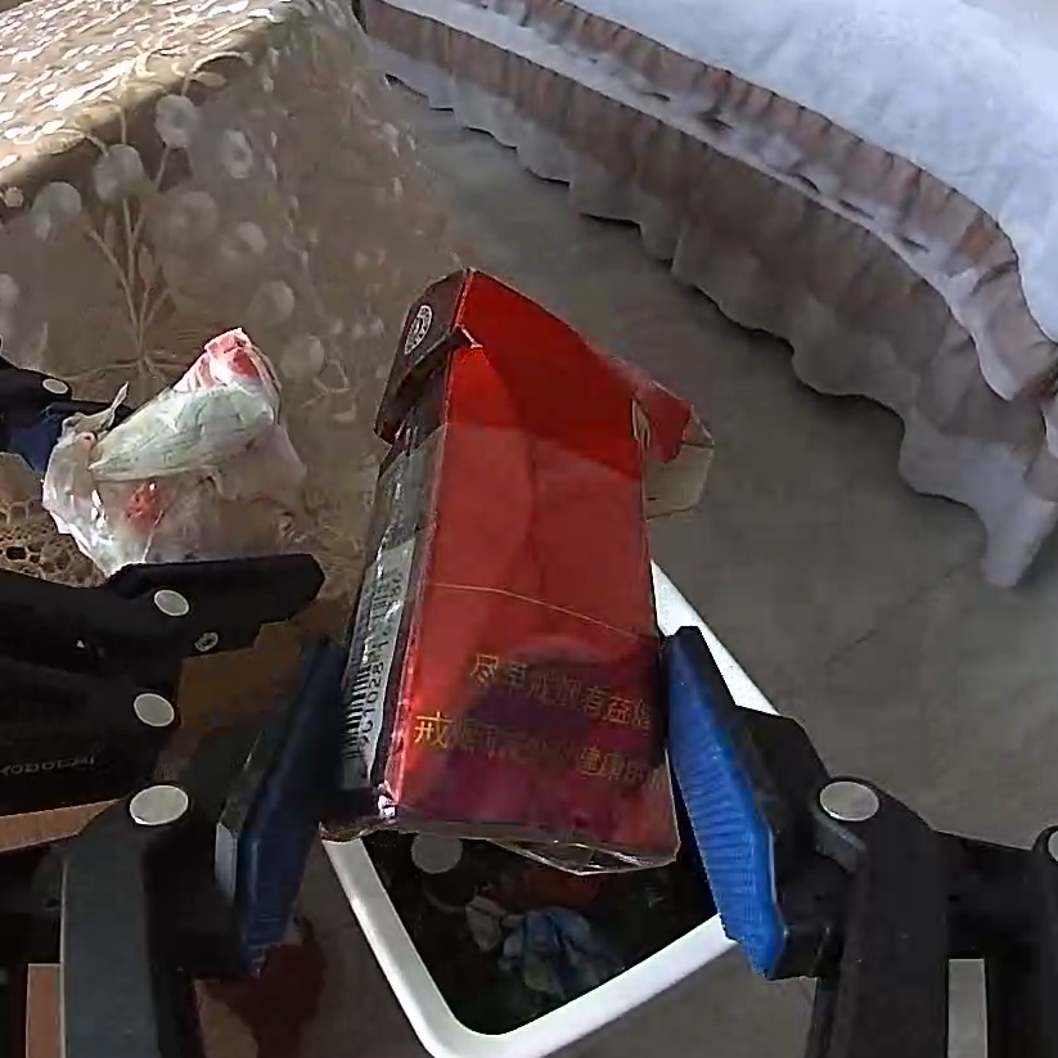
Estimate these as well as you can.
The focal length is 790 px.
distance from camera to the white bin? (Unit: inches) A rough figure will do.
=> 10 inches
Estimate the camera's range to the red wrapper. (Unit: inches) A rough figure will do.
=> 4 inches
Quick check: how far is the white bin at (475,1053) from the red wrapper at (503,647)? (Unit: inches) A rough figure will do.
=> 10 inches
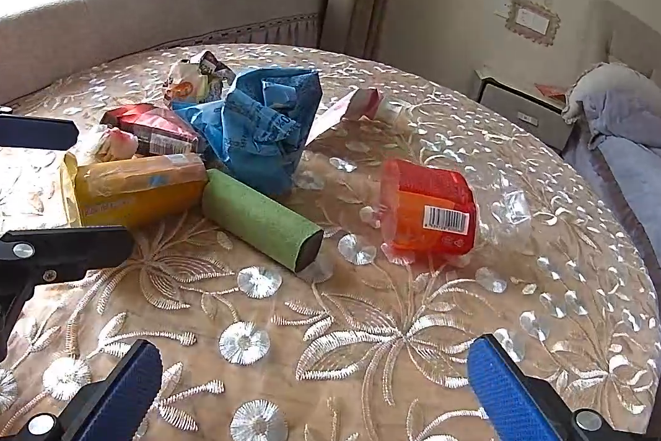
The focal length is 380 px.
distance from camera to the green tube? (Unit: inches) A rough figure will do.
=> 8 inches
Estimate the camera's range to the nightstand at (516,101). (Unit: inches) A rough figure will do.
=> 53 inches
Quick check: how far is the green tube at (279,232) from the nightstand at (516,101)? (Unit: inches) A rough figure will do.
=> 61 inches
